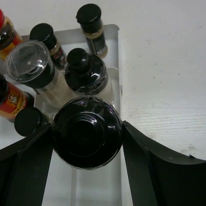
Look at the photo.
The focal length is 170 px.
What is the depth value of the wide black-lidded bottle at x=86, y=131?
approximately 11.6 centimeters
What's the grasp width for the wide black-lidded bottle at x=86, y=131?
approximately 5.2 centimeters
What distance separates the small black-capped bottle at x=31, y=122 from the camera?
approximately 22.0 centimeters
